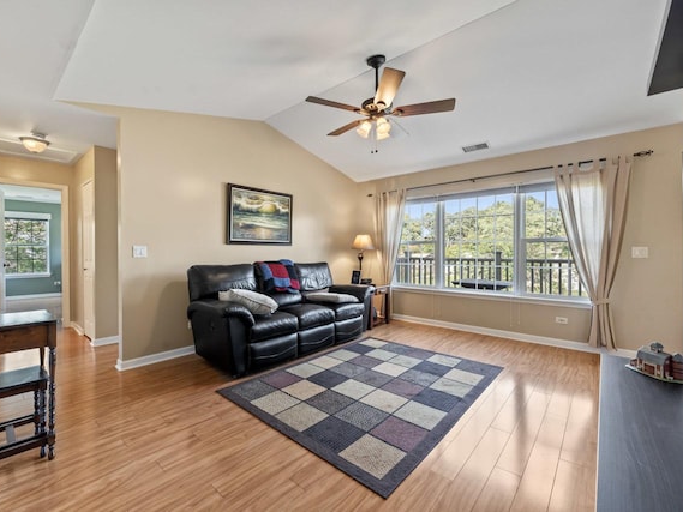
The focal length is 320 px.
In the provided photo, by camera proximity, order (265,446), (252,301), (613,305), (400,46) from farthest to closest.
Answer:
(613,305), (252,301), (400,46), (265,446)

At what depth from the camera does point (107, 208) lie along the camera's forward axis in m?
3.91

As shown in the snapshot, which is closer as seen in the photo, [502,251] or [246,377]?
[246,377]

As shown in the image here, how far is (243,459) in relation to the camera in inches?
71.3

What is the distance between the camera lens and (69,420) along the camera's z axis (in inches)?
83.9

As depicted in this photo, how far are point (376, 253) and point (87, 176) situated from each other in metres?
4.38

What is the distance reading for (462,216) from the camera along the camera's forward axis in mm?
4939

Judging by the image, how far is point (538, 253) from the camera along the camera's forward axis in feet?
14.2

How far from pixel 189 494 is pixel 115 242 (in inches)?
138

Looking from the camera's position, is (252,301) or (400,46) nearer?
(400,46)

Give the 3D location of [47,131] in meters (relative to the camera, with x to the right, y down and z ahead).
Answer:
(-3.14, -1.33, 3.32)

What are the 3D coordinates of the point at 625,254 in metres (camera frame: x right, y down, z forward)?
(3.10, -0.01, 3.70)

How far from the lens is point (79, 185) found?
4322 millimetres

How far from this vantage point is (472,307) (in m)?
4.75

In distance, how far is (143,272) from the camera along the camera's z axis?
129 inches

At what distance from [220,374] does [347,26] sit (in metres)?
3.06

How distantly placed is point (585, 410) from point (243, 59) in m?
3.72

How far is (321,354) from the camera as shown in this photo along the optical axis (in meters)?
3.59

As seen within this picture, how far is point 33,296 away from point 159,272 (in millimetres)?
6298

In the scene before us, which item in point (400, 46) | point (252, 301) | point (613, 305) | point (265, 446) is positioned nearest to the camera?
point (265, 446)

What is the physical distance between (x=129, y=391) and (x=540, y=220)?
193 inches

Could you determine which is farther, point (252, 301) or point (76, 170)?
point (76, 170)

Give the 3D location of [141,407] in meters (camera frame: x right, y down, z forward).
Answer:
(-1.50, 1.12, 2.35)
